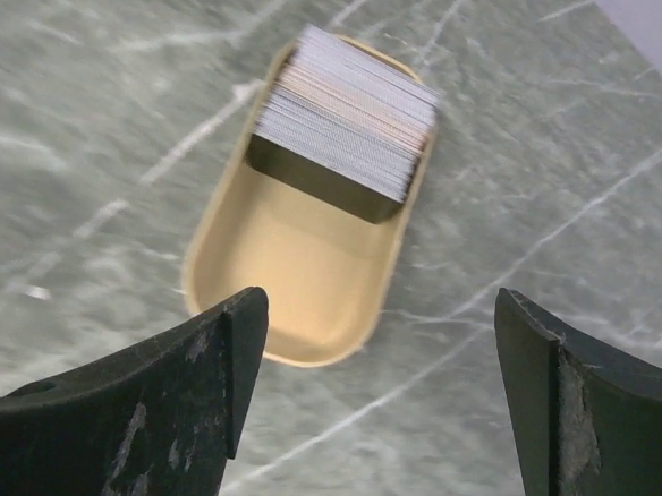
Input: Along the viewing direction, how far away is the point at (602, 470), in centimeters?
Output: ~6.7 cm
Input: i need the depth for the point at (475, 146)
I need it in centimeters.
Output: ~34.8 cm
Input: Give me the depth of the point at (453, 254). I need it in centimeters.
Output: ~33.0 cm
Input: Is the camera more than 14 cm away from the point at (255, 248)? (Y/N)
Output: Y
